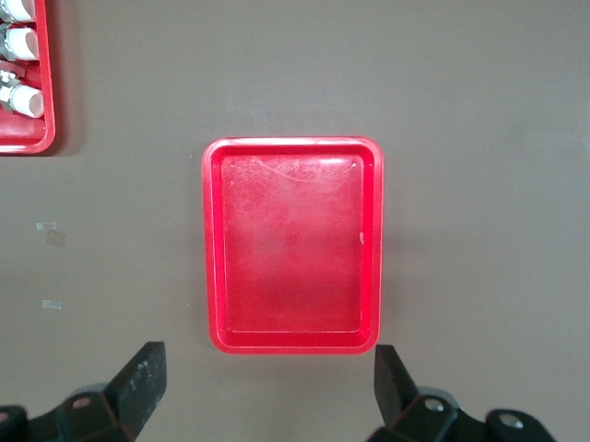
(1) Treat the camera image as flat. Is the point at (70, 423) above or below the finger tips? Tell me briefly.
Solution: In the camera image, the point at (70, 423) is below the finger tips.
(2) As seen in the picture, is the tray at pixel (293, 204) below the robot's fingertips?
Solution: No.
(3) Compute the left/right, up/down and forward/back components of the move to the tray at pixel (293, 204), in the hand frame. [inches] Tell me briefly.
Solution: That's 0.3 inches right, 1.6 inches up and 15.7 inches forward.
